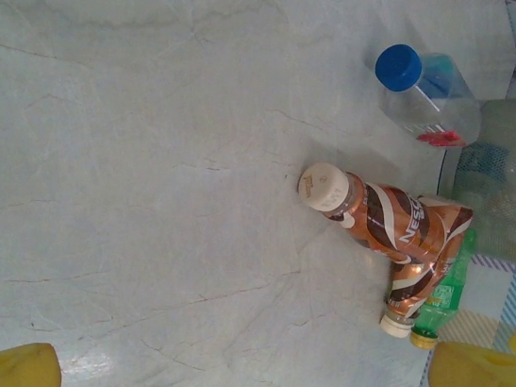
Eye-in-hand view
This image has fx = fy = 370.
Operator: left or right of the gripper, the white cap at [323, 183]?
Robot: right
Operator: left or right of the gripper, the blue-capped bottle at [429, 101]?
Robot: right
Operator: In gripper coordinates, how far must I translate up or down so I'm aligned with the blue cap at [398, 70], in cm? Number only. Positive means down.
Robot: -5.4
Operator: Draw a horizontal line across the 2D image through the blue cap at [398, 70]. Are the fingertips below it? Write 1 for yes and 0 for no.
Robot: 1
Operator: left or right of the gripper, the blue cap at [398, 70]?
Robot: right
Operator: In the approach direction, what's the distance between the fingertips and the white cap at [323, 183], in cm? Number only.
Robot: 16.9
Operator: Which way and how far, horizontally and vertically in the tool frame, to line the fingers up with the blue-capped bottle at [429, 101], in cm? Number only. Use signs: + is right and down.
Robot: 15.2, -3.1
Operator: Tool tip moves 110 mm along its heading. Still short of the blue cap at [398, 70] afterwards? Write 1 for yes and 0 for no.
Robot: 1
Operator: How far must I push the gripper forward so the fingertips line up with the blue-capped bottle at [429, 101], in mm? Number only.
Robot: 240
